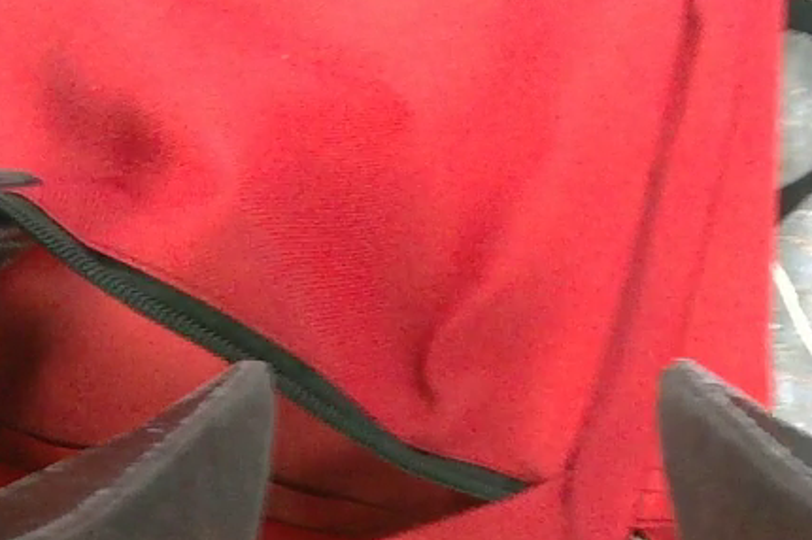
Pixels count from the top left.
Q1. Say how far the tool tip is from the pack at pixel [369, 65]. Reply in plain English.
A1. The distance separating the pack at pixel [369, 65] from the fingertips is 12.2 centimetres.

